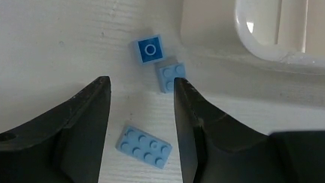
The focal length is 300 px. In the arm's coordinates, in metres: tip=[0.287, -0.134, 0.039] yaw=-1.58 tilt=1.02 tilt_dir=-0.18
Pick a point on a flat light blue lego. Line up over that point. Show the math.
Flat light blue lego: at (144, 147)
Where the gripper would land: (133, 83)
Gap right in the image ≈ 0.006 m
Gap up in the image ≈ -0.040 m
Image right, in the arm's axes = (cos(yaw), sin(yaw)) = (cos(-1.58), sin(-1.58)) = (-0.009, -1.000)
Image up, in the arm's axes = (-sin(yaw), cos(yaw)) = (1.000, -0.009)
Move = gap right * image right + gap up * image up = 0.006 * (-0.009, -1.000) + (-0.040) * (1.000, -0.009) = (-0.040, -0.006) m
Goal = tip + move = (0.287, -0.134) + (-0.040, -0.006) = (0.247, -0.140) m
Distance to move = sqrt((-0.040)^2 + (-0.006)^2) = 0.040 m
Already lined up (within 0.02 m)? 0.040 >= 0.02, so no
